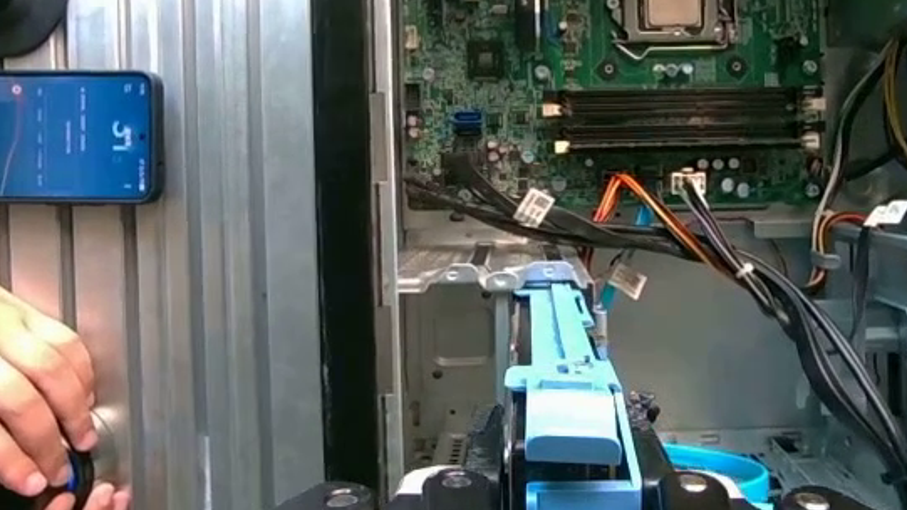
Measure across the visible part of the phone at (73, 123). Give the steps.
Actual span ≈ 7.8 cm
Endpoints: (73, 71), (73, 202)
Span in pixels = 202 - 71 = 131 px
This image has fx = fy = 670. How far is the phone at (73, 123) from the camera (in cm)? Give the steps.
Distance from the camera = focal length × actual span / span in pixels = 670 × 7.8 / 131 = 39.9 cm
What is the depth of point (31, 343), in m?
0.379
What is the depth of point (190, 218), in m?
0.404
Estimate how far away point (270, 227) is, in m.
0.404
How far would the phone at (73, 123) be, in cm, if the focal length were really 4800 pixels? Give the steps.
Distance from the camera = focal length × actual span / span in pixels = 4800 × 7.8 / 131 = 285.8 cm
